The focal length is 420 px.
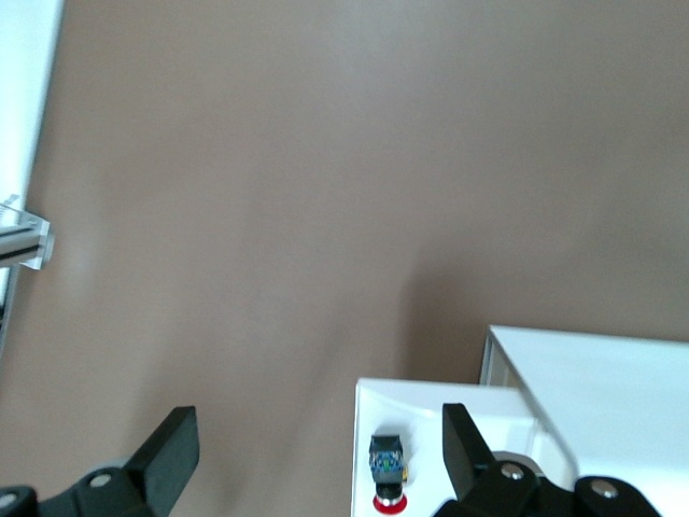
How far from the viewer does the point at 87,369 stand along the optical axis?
651mm

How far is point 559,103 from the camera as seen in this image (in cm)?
50.7

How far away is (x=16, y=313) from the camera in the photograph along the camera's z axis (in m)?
0.635

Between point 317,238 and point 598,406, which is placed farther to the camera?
point 317,238

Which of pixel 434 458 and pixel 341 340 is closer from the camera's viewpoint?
pixel 434 458

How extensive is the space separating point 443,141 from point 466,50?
10.9cm

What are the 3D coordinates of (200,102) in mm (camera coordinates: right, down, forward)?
(-189, -204, 537)

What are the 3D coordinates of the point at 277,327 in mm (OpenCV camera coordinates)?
(-102, 99, 609)

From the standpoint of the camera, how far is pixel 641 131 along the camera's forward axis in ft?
1.670

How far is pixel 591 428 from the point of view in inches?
13.87

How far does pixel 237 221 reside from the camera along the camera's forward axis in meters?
0.573

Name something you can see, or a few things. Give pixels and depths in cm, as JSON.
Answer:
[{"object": "button", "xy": [385, 470], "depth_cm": 44.8}]

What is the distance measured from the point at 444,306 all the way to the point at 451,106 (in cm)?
26.5

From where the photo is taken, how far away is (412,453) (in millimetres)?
476

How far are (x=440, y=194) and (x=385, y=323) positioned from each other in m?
0.195

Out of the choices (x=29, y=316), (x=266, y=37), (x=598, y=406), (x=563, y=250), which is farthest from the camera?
(x=29, y=316)

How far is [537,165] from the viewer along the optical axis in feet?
1.728

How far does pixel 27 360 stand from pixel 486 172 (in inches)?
29.41
